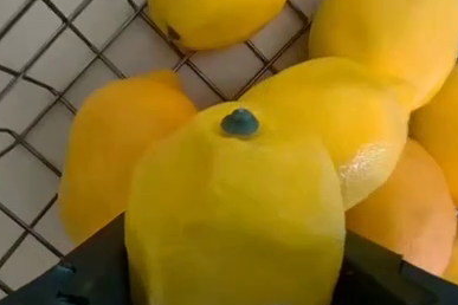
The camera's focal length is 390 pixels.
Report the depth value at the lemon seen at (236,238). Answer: About 7.3 cm.
